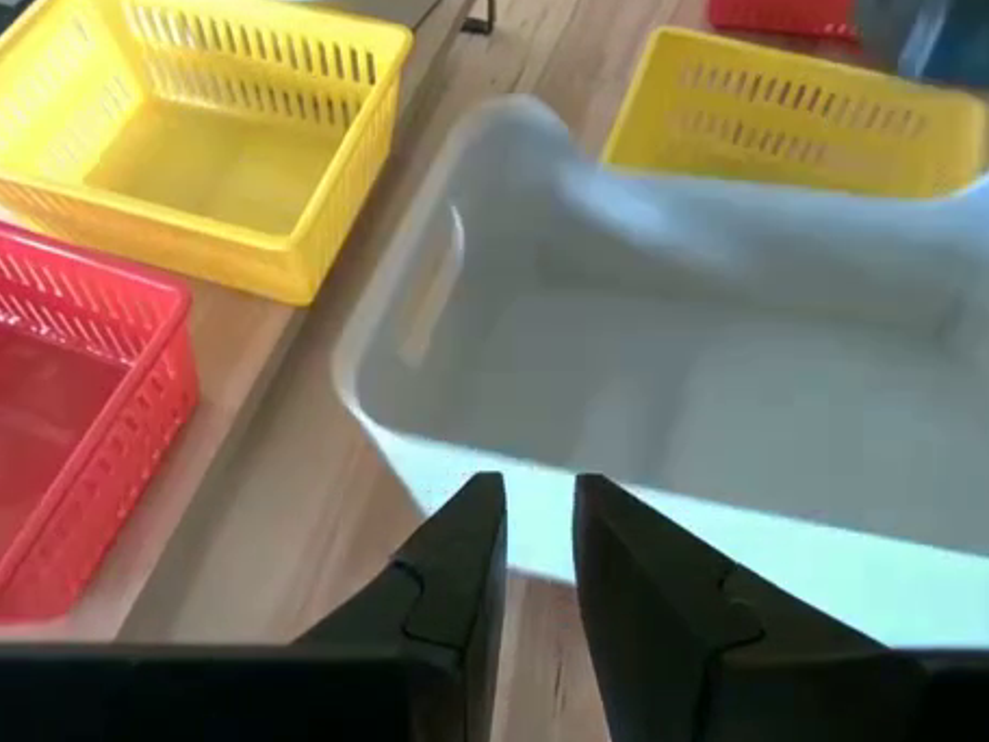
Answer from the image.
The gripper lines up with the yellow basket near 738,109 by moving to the right.
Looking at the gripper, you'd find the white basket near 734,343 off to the right in this shot.
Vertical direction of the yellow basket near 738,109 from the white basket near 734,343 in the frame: up
